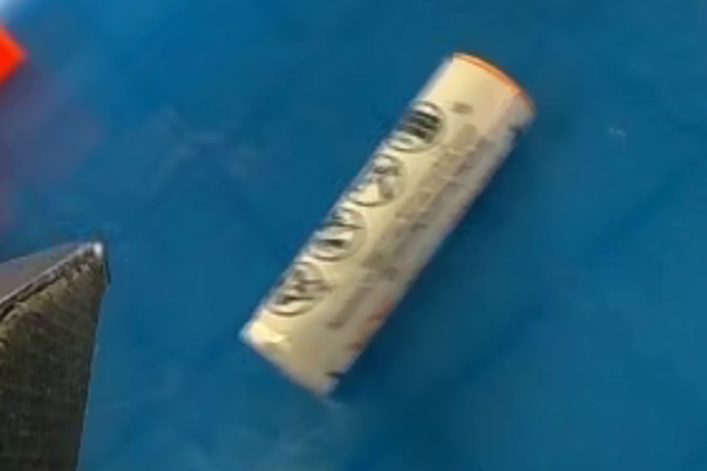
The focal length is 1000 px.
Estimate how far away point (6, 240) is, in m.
0.164
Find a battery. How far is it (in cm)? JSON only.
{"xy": [451, 139], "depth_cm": 13.7}
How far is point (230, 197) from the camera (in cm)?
15.4
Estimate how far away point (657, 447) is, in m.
0.117
